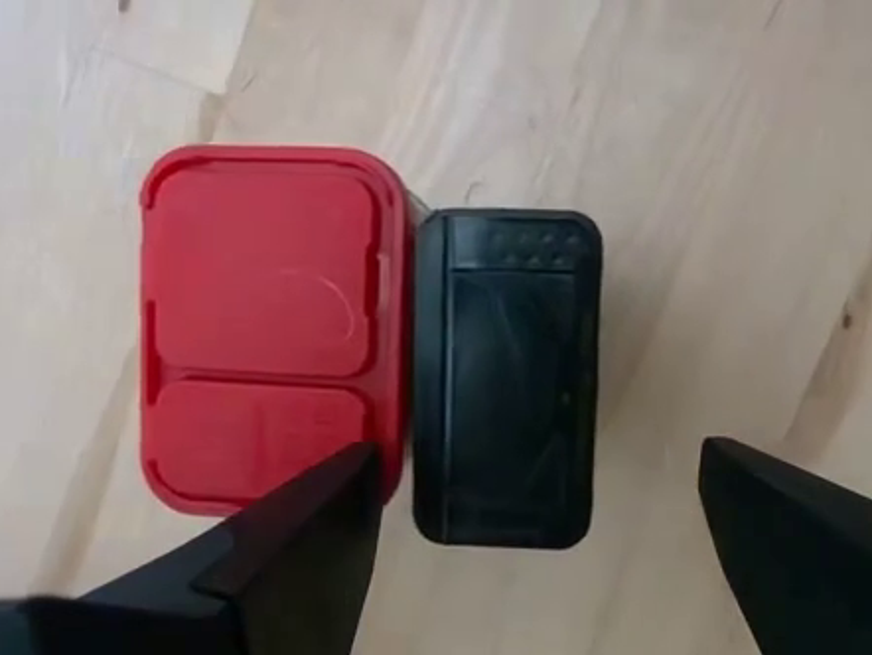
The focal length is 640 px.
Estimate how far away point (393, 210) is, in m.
0.10
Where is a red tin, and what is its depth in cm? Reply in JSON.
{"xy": [269, 326], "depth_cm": 10.5}
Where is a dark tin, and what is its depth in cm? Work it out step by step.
Pixel: (508, 375)
Opposite edges: (499, 545), (510, 210)
Span in the image = √((510 - 499)² + (545 - 210)²) = 335 px
Actual span ≈ 5.5 cm
Distance from the camera = focal length × actual span / span in the image = 640 × 5.5 / 335 = 10.5 cm
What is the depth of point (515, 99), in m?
0.18
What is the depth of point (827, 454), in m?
0.18
